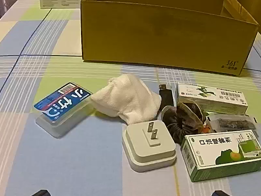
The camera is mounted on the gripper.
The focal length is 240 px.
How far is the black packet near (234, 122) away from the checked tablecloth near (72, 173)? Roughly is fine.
Close to 25 centimetres.
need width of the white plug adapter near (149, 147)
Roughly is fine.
Probably around 7 centimetres.
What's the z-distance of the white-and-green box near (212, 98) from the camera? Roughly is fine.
Its depth is about 39 centimetres.
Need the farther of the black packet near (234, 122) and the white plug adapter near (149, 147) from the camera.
the black packet
